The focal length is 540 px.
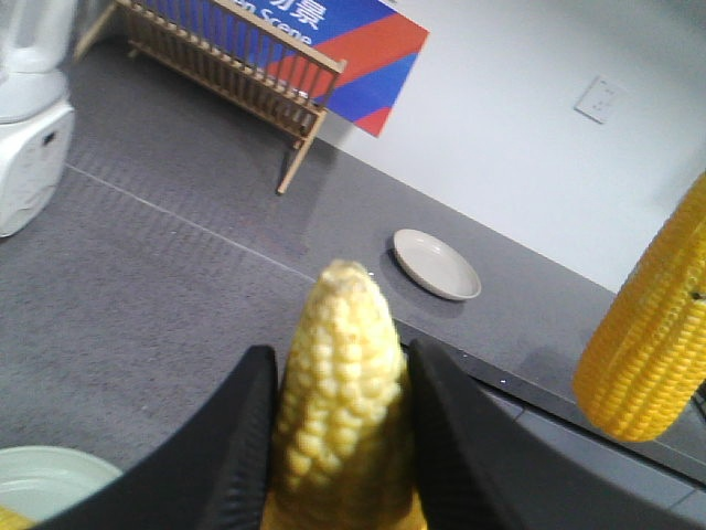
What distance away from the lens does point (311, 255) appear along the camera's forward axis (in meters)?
0.931

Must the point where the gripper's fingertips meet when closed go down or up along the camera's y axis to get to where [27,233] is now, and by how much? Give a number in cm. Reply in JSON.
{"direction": "up", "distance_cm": 4.1}

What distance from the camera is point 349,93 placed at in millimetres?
1105

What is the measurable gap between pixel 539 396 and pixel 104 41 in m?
1.149

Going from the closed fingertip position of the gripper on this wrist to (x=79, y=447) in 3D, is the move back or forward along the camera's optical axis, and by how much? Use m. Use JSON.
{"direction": "forward", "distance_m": 0.367}

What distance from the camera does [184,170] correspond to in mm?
948

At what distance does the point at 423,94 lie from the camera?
4.198ft

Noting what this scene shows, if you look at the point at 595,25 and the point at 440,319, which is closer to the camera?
the point at 440,319

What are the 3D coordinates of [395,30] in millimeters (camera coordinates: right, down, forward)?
(121, -460, 1180)

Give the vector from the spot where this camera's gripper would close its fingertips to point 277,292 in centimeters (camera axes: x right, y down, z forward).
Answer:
(-9.2, 4.3, 68.2)

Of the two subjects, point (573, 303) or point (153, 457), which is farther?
point (573, 303)

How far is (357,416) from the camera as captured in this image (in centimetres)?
10.2

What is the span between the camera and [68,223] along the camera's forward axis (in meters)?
0.705

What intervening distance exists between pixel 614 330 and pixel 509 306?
885 mm

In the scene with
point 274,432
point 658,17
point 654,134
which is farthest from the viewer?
point 654,134

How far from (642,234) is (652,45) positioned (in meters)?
0.484

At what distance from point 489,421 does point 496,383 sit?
3.038 feet

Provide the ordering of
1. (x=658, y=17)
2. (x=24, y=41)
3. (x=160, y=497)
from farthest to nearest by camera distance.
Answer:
1. (x=658, y=17)
2. (x=24, y=41)
3. (x=160, y=497)

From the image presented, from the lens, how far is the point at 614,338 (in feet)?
0.895

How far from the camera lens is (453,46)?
1.221 m

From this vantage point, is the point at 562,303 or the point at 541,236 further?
the point at 541,236

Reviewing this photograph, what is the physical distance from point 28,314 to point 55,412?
0.407 feet

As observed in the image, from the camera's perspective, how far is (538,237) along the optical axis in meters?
1.452

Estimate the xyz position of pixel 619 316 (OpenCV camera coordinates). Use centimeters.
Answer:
(13.9, 3.6, 27.2)

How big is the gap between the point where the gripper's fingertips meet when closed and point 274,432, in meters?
0.022

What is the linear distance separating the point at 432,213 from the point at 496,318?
0.359 m

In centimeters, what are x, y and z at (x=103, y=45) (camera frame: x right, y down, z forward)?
(-51.4, -42.9, 119.2)
